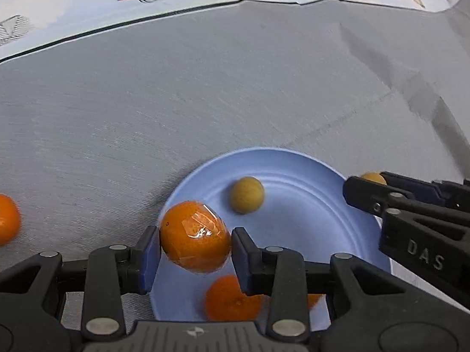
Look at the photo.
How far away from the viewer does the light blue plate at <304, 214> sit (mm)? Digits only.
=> 259
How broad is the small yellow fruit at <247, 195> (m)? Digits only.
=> 0.027
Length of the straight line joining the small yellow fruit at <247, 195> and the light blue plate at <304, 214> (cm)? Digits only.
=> 6.0
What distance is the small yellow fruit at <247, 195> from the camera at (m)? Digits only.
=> 0.239
